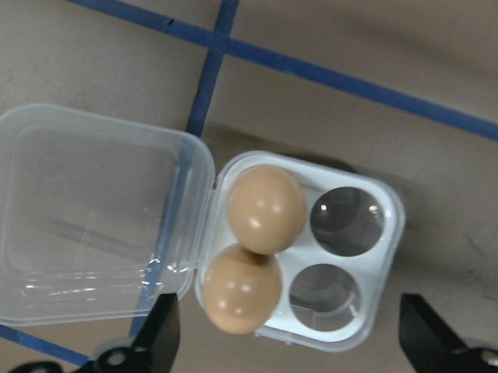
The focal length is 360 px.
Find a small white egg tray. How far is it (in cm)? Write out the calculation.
Position in the image: (389, 234)
Edges: (275, 339), (320, 165)
Size in the image = √((320 − 275)² + (339 − 165)²) = 180 px
True size ≈ 10.6 cm
Distance from the camera = focal length × true size ÷ size in the image = 360 × 10.6 ÷ 180 = 21.2 cm
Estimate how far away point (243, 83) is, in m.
0.22
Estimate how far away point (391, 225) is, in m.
0.20
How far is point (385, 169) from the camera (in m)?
0.22
